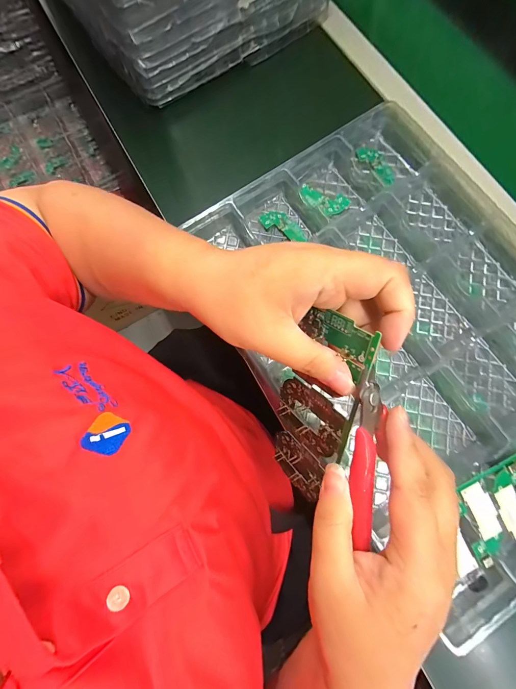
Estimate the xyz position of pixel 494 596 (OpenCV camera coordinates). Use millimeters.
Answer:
(201, 213, 247)

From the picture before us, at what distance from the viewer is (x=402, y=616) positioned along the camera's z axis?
0.425 ft

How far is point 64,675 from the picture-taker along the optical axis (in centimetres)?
11.9

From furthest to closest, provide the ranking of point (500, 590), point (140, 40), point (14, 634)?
point (140, 40)
point (500, 590)
point (14, 634)

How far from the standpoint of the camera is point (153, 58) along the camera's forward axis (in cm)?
35.2

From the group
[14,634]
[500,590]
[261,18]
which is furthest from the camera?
[261,18]

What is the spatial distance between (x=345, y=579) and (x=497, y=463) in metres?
0.20

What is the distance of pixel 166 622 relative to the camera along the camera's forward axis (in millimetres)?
168

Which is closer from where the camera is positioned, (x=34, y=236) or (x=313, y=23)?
(x=34, y=236)

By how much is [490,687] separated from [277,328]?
67.6 cm

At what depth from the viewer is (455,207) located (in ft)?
1.14

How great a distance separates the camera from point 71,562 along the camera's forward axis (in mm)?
153

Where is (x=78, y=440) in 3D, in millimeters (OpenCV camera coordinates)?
(-106, 57, 172)

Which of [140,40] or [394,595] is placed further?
[140,40]

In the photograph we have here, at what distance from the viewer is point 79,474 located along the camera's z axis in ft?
0.55

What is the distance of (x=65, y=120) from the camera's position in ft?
2.23

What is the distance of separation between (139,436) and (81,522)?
0.06 m

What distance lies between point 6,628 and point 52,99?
991 millimetres

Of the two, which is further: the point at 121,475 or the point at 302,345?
the point at 121,475

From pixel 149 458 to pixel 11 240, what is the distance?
0.18 metres

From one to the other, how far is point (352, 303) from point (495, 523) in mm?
244

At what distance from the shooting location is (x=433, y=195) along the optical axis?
1.147ft

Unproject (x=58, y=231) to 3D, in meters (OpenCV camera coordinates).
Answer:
(-0.169, -0.095, 0.246)
